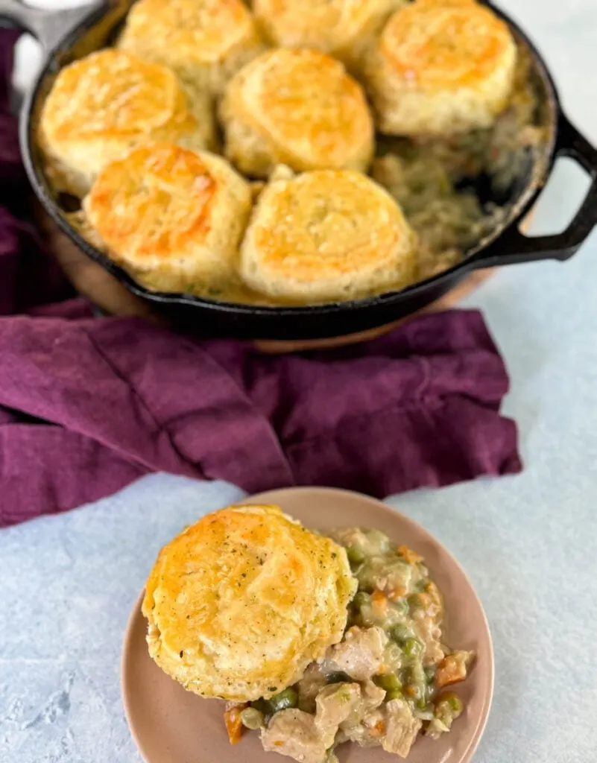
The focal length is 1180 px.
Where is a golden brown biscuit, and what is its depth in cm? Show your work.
Pixel: (245, 603)
Endpoints: (149, 648), (346, 555)
Span in the image = √((346 - 149)² + (648 - 555)²) = 218 px
Real span ≈ 8.3 cm
Distance = focal length × real span / span in the image = 1180 × 8.3 / 218 = 44.9 cm
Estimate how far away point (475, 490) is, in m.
0.551
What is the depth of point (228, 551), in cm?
45.9
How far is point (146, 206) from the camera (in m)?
0.536
